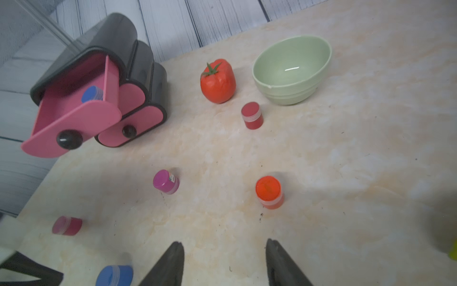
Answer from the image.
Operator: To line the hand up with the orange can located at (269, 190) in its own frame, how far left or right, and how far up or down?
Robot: 5.0 cm right, 3.5 cm down
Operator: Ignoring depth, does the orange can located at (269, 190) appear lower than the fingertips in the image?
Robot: no
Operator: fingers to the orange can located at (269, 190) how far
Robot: 10.7 cm
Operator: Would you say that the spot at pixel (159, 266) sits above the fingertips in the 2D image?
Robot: no
